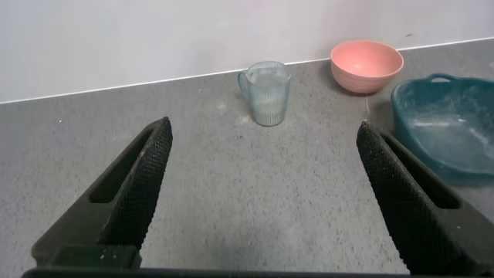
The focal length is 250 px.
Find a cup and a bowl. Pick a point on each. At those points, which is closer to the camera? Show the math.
Cup: pixel (265, 79), depth ≈ 49.7 cm
Bowl: pixel (366, 60), depth ≈ 57.7 cm
Compare the depths: 49.7 < 57.7
Answer: cup
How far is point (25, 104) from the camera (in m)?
0.65
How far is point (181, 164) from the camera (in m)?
0.48
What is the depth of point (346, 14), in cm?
58.9
